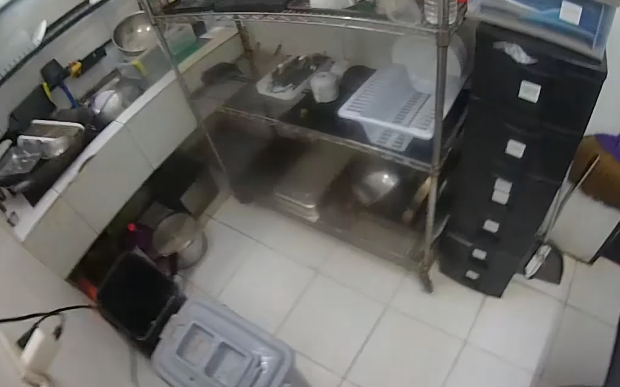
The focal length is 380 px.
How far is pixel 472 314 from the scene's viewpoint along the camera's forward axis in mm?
1497

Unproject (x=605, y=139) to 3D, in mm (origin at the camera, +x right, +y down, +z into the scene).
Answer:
(1086, -251, 1079)

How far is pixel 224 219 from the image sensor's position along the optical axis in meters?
1.993

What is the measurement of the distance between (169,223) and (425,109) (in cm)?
142.9

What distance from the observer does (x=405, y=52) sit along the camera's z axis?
133.1 cm

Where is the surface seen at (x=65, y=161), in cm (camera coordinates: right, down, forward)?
(-100.4, -16.8, 130.1)

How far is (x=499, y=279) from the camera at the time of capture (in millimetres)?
1395

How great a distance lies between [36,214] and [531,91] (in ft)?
5.490

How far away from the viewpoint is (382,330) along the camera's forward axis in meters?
1.545

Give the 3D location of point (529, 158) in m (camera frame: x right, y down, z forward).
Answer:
(0.635, -0.122, 0.966)

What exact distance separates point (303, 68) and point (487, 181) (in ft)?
2.911

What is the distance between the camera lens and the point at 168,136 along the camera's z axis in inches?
65.08

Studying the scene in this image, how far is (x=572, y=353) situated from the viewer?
3.772 ft

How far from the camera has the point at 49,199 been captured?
1220 millimetres

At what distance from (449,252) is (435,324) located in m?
0.324

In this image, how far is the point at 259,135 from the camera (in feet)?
6.270
